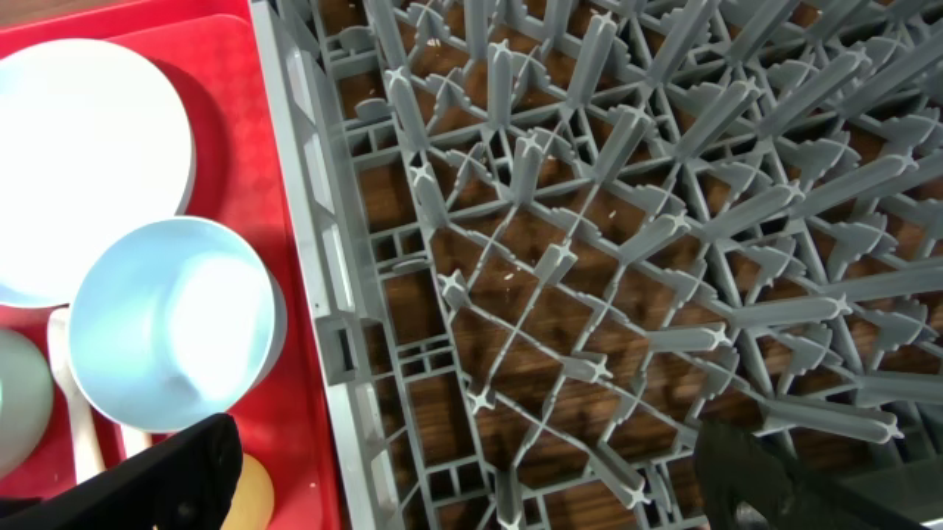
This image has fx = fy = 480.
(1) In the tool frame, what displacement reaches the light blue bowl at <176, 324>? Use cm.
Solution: The fingertips will meet the light blue bowl at <176, 324> after a gripper-frame move of 18.6 centimetres to the left, 8.9 centimetres down and 18.5 centimetres forward.
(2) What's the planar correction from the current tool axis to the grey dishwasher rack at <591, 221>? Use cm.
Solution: Move the gripper 7.8 centimetres to the right and 3.1 centimetres down.
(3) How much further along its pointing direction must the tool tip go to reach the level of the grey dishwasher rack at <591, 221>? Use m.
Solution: Around 0.218 metres forward.
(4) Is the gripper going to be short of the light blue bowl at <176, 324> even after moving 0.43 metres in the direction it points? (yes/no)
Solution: No.
